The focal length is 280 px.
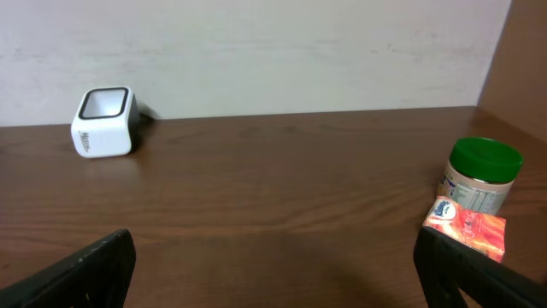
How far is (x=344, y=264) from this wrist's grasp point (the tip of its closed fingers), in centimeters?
21.9

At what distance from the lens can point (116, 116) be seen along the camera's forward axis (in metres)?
0.46

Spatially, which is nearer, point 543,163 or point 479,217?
point 479,217

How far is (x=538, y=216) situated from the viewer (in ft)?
1.11

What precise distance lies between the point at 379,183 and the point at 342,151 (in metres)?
0.10

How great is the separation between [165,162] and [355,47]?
1.422 ft

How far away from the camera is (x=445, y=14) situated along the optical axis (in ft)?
1.82

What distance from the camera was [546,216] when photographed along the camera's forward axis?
34.2cm

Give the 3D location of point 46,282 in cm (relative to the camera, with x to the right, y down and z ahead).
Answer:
(-5.1, 2.9, 6.2)

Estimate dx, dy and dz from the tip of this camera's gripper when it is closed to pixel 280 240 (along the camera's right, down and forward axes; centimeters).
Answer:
(1.1, 6.4, 21.7)

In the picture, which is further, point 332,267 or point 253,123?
point 253,123

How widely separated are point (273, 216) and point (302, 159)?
141mm

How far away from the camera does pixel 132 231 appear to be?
32.7 cm

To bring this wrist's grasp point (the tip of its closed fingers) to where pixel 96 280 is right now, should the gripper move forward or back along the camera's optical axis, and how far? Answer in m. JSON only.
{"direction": "back", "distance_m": 0.022}

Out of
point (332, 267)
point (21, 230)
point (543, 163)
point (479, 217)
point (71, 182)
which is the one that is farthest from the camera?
point (543, 163)

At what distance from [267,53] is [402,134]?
1.010 ft

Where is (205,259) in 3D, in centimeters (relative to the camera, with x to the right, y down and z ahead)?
(-6.9, 11.3, 29.2)

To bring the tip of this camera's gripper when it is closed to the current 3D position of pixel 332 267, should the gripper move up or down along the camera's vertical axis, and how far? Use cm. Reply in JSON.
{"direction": "down", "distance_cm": 8.2}

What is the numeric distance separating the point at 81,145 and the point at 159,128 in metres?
0.15

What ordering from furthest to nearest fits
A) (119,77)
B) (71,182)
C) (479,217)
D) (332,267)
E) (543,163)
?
(119,77)
(543,163)
(71,182)
(479,217)
(332,267)

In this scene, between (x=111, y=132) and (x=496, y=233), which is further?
(x=111, y=132)

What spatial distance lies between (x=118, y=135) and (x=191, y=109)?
18.0 centimetres

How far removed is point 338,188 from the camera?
0.39 metres

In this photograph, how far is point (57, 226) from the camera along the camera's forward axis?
337mm

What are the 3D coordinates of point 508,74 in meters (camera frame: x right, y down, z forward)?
(0.495, -0.162, 0.571)

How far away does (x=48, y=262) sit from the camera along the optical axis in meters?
0.29

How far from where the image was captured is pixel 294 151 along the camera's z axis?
477 millimetres
